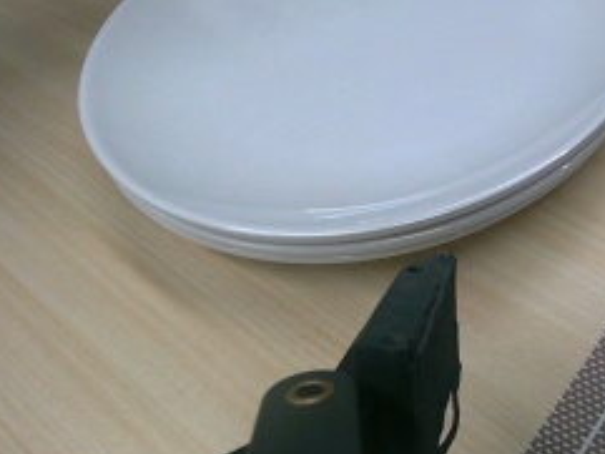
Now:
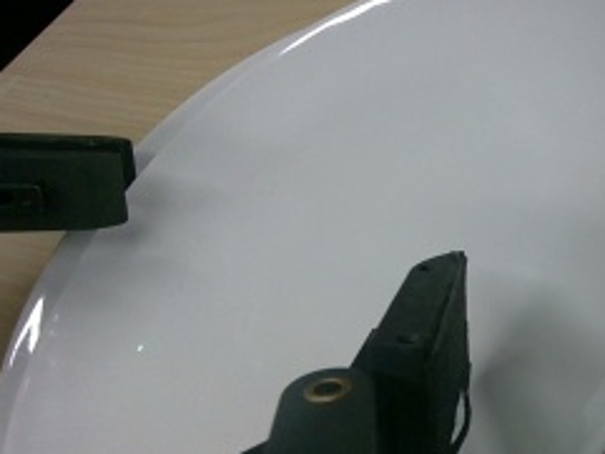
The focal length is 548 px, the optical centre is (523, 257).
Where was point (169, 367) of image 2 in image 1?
[247, 110]
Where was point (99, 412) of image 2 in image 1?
[182, 122]
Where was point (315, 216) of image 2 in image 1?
[393, 41]
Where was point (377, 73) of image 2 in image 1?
out of view
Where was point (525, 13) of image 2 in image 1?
out of view
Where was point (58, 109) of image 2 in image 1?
out of view
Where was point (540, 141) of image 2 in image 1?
[595, 35]
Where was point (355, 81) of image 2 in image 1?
out of view
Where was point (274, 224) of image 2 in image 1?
[356, 36]
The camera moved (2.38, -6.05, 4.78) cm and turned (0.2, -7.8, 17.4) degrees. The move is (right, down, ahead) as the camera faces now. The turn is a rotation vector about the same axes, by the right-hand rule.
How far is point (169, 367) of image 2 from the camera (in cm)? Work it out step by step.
In image 1: (247, 110)
Lens distortion: small
Without the rotation = (247, 110) rotated by (-0.2, 7.8, -17.4) degrees = (306, 194)
Shift in y = 194 - 367 = -173 px
Pixels from centre = 194 - 257 = -63 px
Depth = (focal length · move down - pixels from centre · move ahead) / shift = (548 · (-6.05) - (-63) · 4.78) / (-173) = (-3315.4 - (-301.14)) / (-173) = -3014.26 / (-173) = 17.4 cm
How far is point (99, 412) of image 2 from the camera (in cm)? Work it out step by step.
In image 1: (182, 122)
Lens distortion: small
Without the rotation = (182, 122) rotated by (-0.2, 7.8, -17.4) degrees = (255, 223)
Shift in y = 223 - 412 = -189 px
Pixels from centre = 223 - 257 = -34 px
Depth = (focal length · move down - pixels from centre · move ahead) / shift = (548 · (-6.05) - (-34) · 4.78) / (-189) = (-3315.4 - (-162.52)) / (-189) = -3152.88 / (-189) = 16.7 cm
